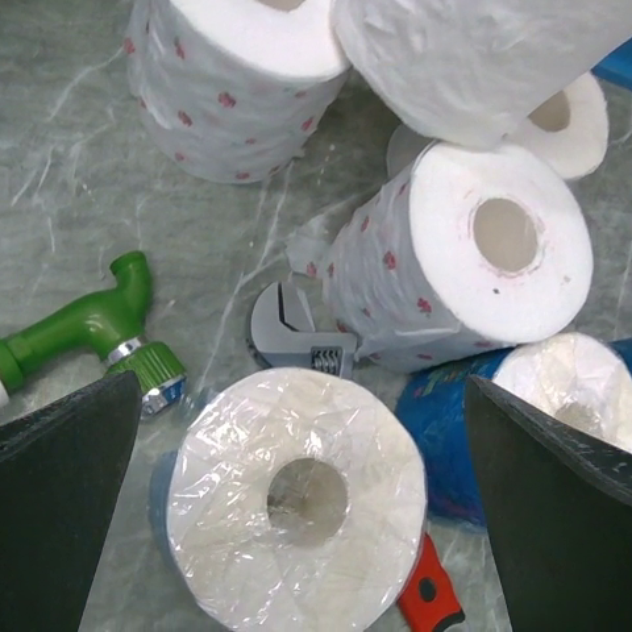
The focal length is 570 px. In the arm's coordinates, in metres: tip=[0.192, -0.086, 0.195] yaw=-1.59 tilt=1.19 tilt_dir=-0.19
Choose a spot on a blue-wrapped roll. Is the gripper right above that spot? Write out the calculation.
Blue-wrapped roll: pixel (296, 498)
Where the gripper would land: (225, 415)
Gap right in the picture ≈ 0.031 m
Gap up in the picture ≈ -0.031 m
Picture right, in the arm's axes = (cos(yaw), sin(yaw)) = (cos(-1.59), sin(-1.59)) = (-0.019, -1.000)
Picture up, in the arm's axes = (-sin(yaw), cos(yaw)) = (1.000, -0.019)
Move = gap right × picture right + gap up × picture up = 0.031 × (-0.019, -1.000) + (-0.031) × (1.000, -0.019) = (-0.032, -0.030) m
New position = tip + move = (0.192, -0.086) + (-0.032, -0.030) = (0.160, -0.116) m
Length of the move = √((-0.032)² + (-0.030)²) = 0.044 m
Lined up (within 0.02 m)? 0.044 ≥ 0.02, so no
